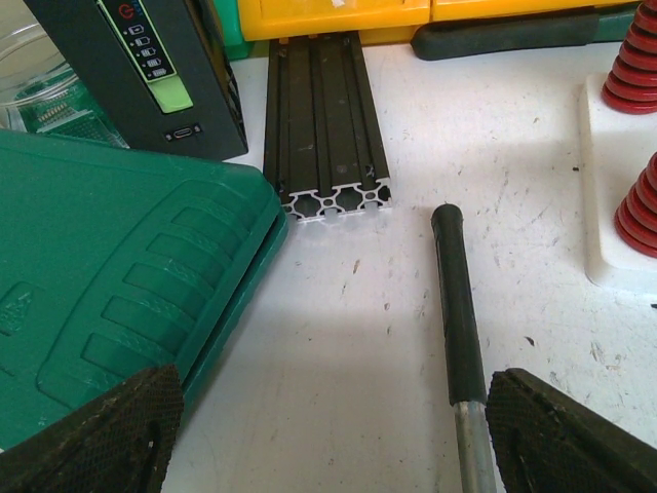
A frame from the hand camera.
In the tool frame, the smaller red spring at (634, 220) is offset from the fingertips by 10.7 centimetres to the right, 2.0 centimetres up and 6.4 centimetres forward.
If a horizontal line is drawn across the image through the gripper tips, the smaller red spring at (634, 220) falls above it.
